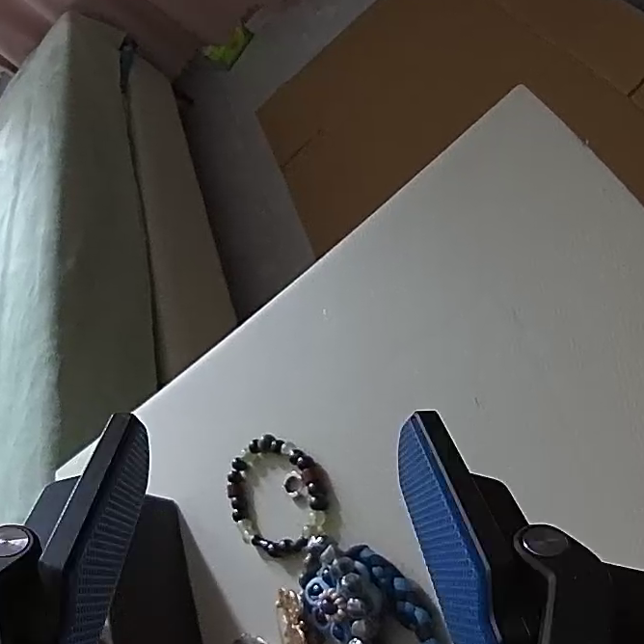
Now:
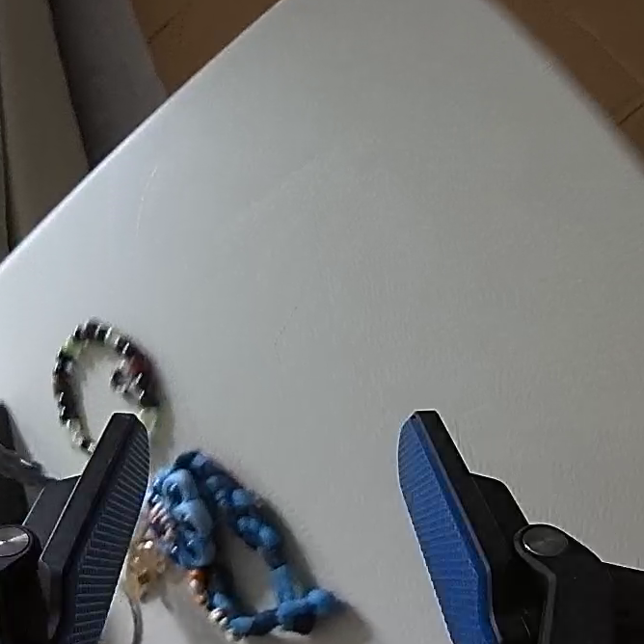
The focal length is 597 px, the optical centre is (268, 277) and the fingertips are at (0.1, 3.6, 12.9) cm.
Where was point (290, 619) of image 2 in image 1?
out of view
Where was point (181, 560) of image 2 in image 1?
[342, 637]
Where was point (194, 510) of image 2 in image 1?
[360, 594]
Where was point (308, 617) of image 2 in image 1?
out of view
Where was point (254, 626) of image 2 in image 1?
out of view
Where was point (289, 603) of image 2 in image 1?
out of view
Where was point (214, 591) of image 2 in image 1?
out of view
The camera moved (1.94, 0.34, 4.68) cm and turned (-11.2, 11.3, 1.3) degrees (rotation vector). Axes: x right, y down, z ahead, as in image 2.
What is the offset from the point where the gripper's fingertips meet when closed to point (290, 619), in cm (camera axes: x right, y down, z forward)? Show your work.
Match in image 1: out of view, so can't triangulate
Depth by eye ≈ 16.3 cm
Right of the camera ≈ 0.7 cm
Down from the camera ≈ 10.6 cm
Offset = (right, down, depth) − fingertips = (0.7, 10.6, 16.3) − (0.1, 3.6, 12.9) = (0.6, 7.0, 3.4) cm
Would closing now pinch that exact spot? no
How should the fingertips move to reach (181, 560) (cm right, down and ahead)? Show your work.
Match in image 1: (342, 637)
Lens distortion: too large to triangulate
Depth by eye ≈ 19.1 cm
Right of the camera ≈ -3.1 cm
Down from the camera ≈ 9.9 cm
Offset = (right, down, depth) − fingertips = (-3.1, 9.9, 19.1) − (0.1, 3.6, 12.9) = (-3.2, 6.3, 6.2) cm
Would closing now pinch that exact spot? no
